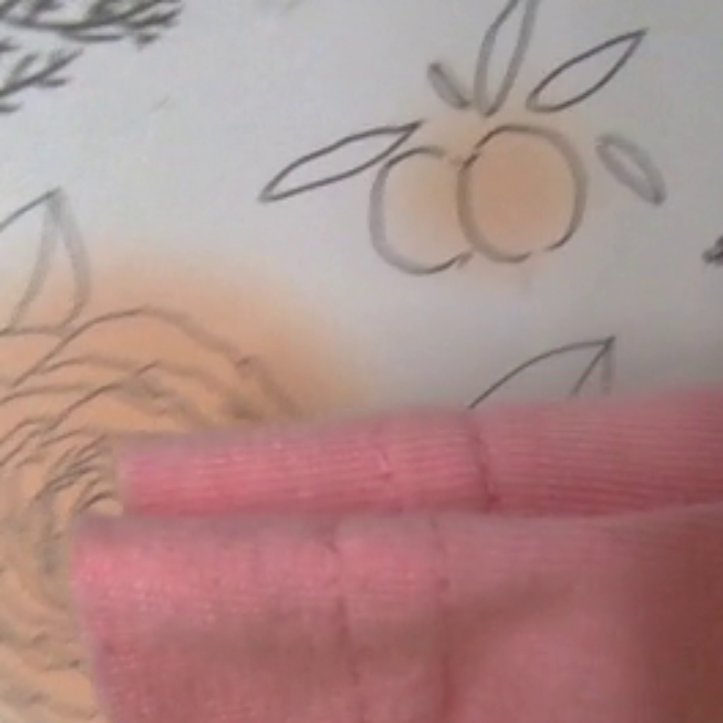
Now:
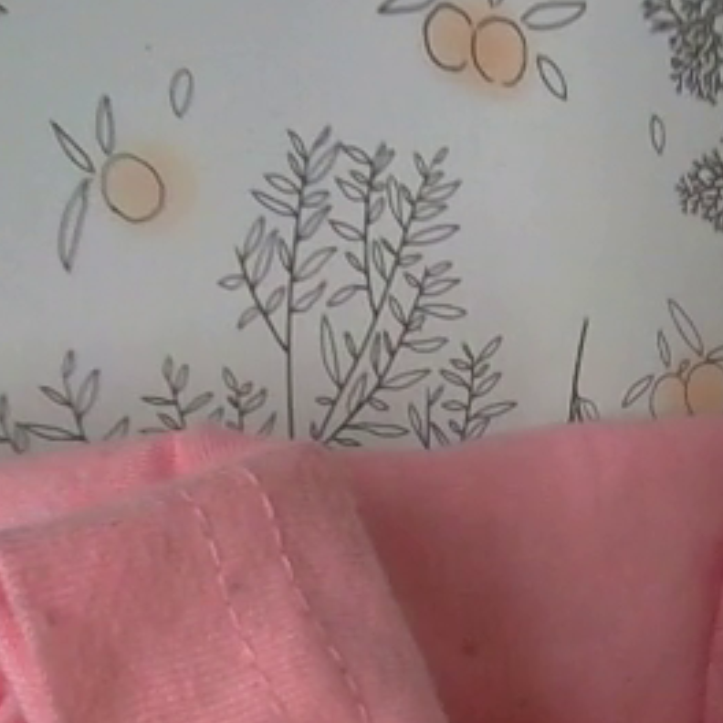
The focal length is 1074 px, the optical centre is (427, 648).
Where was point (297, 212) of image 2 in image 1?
out of view
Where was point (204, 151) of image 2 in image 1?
out of view
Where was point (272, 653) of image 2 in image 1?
moved
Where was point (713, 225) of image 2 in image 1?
out of view
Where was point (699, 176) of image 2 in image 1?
out of view
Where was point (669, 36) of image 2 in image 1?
out of view
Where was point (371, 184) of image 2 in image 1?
out of view
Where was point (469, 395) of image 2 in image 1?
out of view
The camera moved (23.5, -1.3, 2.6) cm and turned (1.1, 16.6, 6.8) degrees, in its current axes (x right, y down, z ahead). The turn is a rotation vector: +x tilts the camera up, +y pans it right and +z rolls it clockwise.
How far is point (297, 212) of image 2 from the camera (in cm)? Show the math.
In image 1: out of view, so can't triangulate
Depth by eye ≈ 14.9 cm
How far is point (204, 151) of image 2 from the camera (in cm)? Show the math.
In image 1: out of view, so can't triangulate
Depth by eye ≈ 14.3 cm
